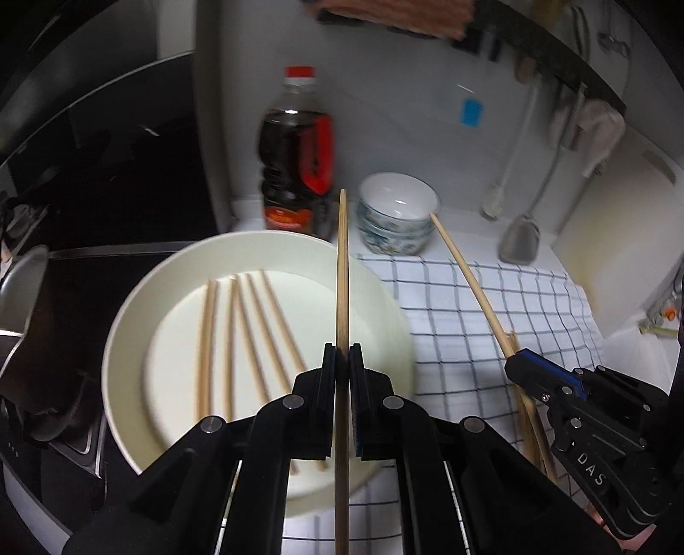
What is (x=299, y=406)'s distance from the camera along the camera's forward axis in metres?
0.076

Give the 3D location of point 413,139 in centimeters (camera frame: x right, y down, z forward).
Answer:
(11.0, -22.7, 35.4)

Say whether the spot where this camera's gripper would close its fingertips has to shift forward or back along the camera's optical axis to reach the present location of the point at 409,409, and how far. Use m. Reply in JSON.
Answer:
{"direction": "back", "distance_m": 0.055}

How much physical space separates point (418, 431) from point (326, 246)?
9.46 inches

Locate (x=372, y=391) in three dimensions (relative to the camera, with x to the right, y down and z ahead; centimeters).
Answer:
(1.1, 3.8, 8.7)

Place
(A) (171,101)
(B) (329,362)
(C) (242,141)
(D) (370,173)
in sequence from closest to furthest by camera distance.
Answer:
(B) (329,362) < (A) (171,101) < (C) (242,141) < (D) (370,173)

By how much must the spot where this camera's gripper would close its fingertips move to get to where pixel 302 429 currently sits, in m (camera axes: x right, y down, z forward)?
(-0.012, 0.010, -0.058)

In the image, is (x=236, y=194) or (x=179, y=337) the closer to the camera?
(x=179, y=337)

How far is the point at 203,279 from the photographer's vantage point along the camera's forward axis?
0.965 feet

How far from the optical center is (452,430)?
0.069 meters

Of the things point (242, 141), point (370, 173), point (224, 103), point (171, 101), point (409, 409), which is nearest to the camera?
point (409, 409)

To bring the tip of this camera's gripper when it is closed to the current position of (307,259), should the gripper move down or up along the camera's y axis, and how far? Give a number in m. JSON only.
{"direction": "up", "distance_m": 0.065}

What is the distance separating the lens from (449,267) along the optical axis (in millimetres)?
375

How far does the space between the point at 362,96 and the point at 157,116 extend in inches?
10.95

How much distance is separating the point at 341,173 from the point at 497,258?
0.333m

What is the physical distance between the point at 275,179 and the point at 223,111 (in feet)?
0.522

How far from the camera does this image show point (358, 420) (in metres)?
0.074

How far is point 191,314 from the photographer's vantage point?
27.3 cm

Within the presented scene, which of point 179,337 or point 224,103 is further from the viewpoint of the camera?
point 224,103

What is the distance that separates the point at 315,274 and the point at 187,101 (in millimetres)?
273

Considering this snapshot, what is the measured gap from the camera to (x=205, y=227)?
357 mm

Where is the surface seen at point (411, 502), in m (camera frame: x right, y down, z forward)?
(0.016, 0.048, 0.042)

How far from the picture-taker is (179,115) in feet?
0.730

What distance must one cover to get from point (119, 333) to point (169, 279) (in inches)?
3.51

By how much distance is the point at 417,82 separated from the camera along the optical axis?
28.0 centimetres

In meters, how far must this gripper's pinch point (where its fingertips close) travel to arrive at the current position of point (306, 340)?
0.148

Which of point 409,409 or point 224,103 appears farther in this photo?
point 224,103
